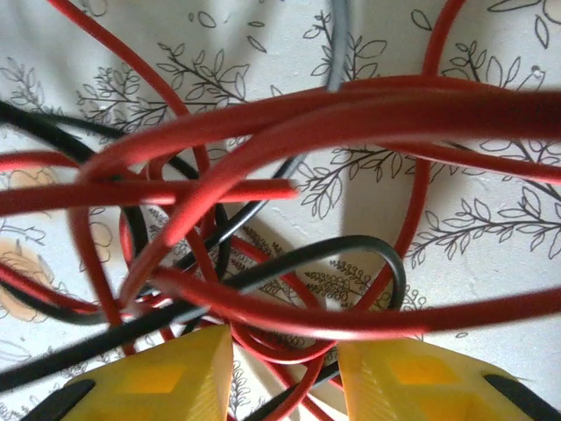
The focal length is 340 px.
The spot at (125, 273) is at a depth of 10.7 centimetres.
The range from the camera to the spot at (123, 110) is 9.4 centimetres.
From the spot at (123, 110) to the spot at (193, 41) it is 2.8 centimetres.
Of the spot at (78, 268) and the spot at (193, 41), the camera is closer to the spot at (193, 41).
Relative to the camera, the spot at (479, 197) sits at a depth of 8.0 centimetres.
